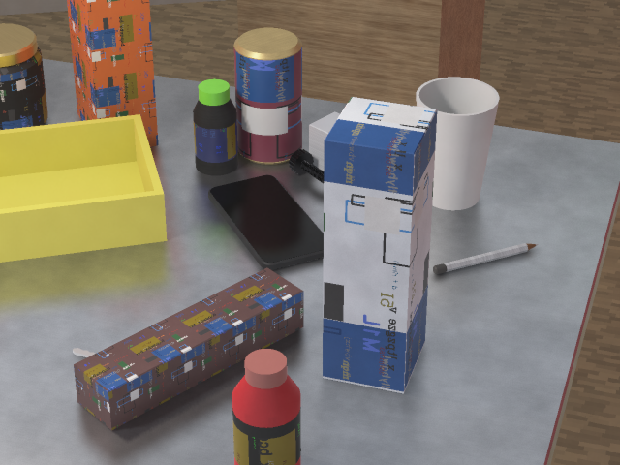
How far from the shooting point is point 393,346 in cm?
116.7

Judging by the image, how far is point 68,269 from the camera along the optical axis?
133.6 cm

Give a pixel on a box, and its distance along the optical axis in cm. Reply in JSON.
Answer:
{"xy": [377, 241], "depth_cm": 111.9}

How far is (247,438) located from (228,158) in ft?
1.478

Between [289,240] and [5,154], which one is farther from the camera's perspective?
[5,154]

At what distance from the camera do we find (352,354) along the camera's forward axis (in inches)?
46.60

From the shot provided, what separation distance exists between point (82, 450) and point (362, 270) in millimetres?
252

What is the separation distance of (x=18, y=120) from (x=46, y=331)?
0.334 metres

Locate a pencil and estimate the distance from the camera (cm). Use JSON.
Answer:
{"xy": [482, 258], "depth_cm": 134.1}

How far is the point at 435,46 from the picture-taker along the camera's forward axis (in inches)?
100.71

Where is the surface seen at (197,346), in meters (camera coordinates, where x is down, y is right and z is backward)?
(0.090, -0.089, -1.179)

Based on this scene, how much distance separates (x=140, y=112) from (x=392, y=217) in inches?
18.37

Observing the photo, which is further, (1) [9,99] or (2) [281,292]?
(1) [9,99]

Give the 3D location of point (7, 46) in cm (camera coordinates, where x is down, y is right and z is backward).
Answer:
(-18.5, -30.2, -149.3)

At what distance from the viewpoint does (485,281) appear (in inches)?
52.01

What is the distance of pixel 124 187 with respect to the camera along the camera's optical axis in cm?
144.9

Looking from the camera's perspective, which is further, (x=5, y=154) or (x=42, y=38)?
(x=42, y=38)

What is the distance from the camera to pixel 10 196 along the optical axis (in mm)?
1435

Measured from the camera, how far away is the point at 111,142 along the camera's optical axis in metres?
1.473
